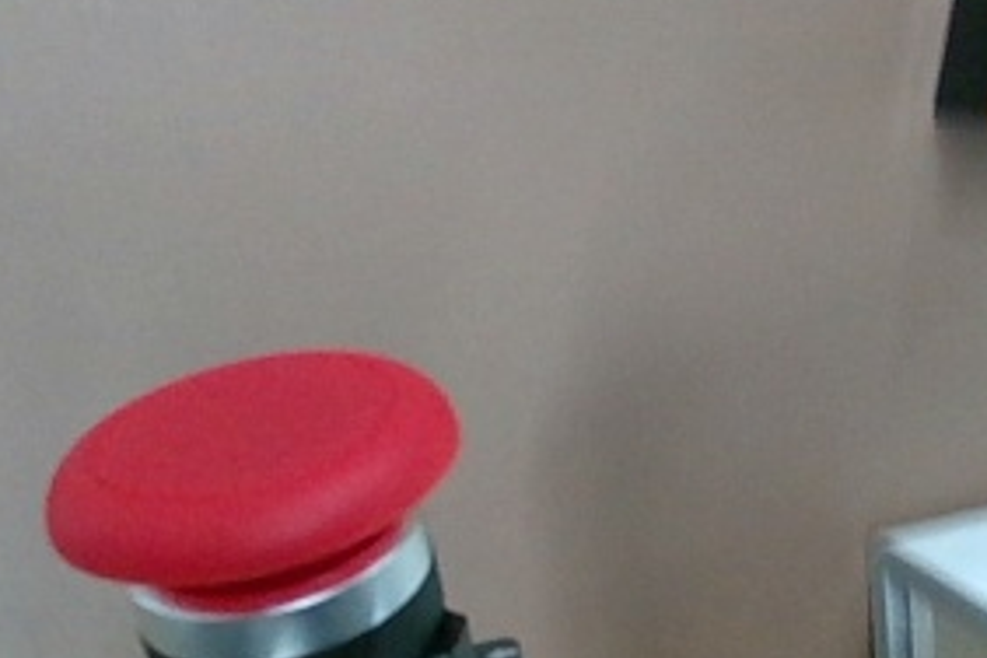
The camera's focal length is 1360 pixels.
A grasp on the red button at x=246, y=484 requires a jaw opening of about 42 mm.
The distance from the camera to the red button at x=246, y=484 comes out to 132 mm.
